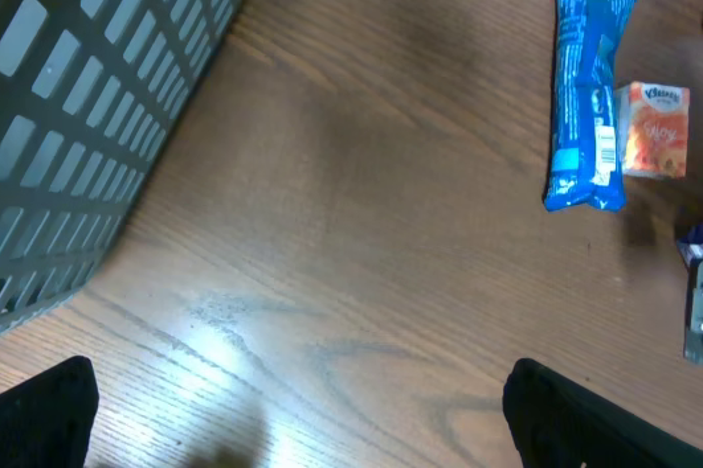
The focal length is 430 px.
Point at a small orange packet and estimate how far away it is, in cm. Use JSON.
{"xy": [653, 130], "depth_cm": 35.1}
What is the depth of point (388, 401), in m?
0.363
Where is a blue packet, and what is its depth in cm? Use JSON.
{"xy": [587, 113], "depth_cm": 34.9}
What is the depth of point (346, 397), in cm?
36.2
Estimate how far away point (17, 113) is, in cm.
15.3
